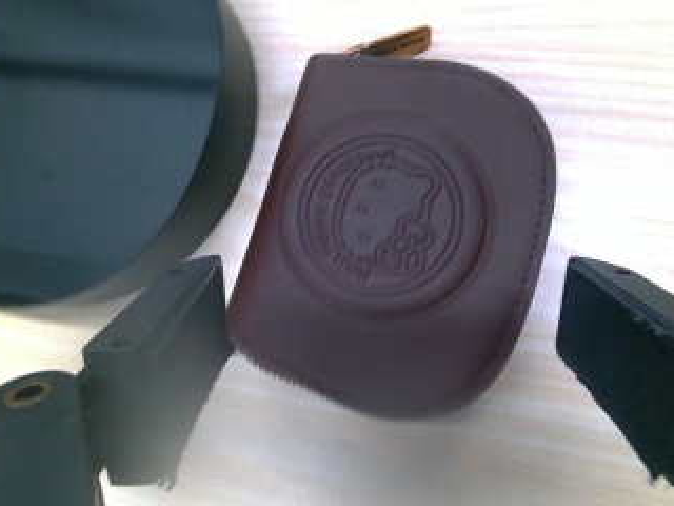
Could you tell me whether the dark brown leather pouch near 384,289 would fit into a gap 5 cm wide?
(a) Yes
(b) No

b

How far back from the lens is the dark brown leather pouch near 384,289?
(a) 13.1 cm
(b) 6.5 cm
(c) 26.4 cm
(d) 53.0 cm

a

